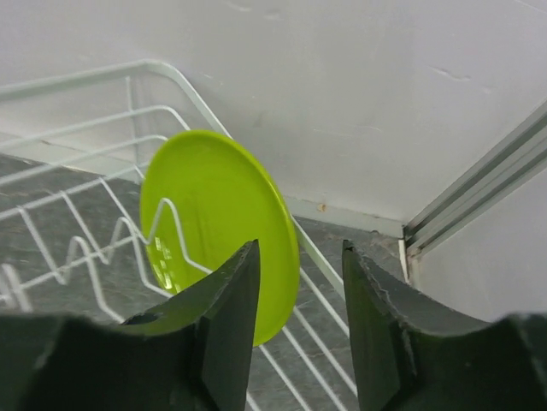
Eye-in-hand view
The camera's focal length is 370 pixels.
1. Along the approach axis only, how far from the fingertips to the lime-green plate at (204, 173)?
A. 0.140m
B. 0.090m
B. 0.090m
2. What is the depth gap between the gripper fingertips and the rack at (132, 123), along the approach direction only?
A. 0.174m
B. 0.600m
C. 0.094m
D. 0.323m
A. 0.174m
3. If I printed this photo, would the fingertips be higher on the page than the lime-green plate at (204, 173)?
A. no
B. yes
A. no
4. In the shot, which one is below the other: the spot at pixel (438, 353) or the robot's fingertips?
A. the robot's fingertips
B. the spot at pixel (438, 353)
B. the spot at pixel (438, 353)
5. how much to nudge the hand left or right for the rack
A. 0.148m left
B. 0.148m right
A. 0.148m left
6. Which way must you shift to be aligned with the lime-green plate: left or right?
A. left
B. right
A. left
